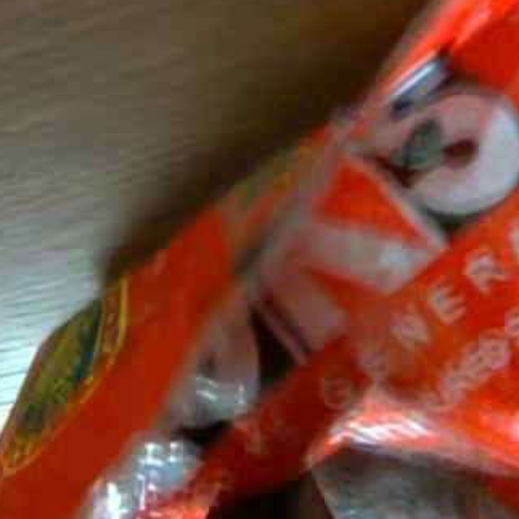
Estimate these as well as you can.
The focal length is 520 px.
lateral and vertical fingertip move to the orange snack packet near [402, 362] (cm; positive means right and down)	[+1.9, -3.0]
